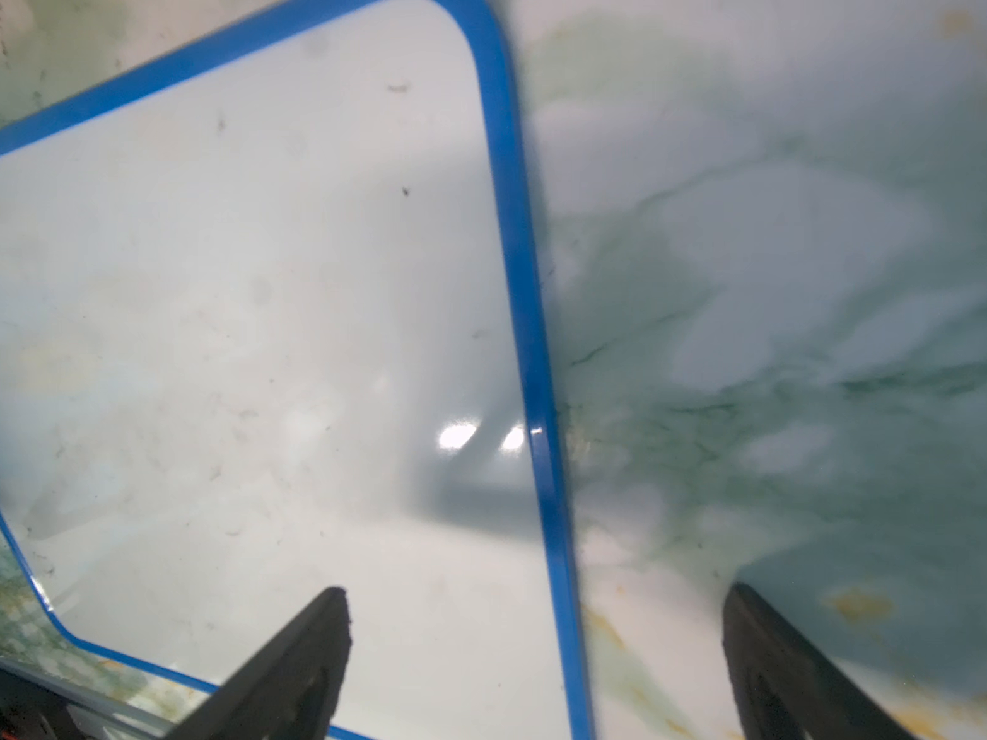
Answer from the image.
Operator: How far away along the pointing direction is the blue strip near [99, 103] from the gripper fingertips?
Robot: 6.7 cm.
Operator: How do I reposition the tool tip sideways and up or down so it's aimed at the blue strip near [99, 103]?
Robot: 11.3 cm to the left and 9.7 cm up.
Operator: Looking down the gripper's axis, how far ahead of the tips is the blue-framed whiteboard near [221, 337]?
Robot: 5.0 cm.
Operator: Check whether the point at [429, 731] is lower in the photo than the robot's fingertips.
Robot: Yes.
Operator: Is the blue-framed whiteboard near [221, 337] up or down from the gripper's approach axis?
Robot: Up.
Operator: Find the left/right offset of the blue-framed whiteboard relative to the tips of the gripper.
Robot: 8.7 cm to the left.
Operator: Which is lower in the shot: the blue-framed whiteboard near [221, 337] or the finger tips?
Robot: The finger tips.
